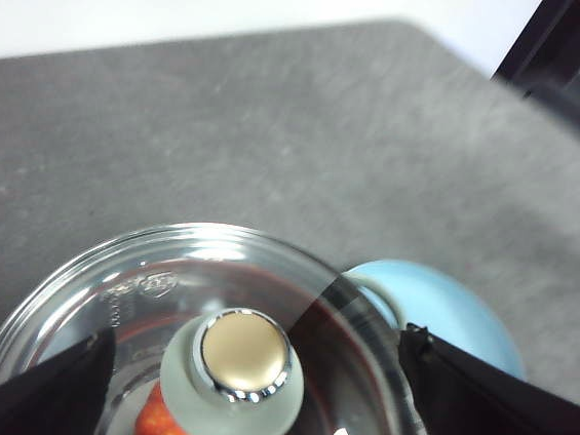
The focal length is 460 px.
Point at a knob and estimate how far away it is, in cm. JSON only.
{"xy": [233, 379], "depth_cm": 20.2}
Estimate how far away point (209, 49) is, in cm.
73.0
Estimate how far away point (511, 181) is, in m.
0.688
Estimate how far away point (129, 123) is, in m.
0.579
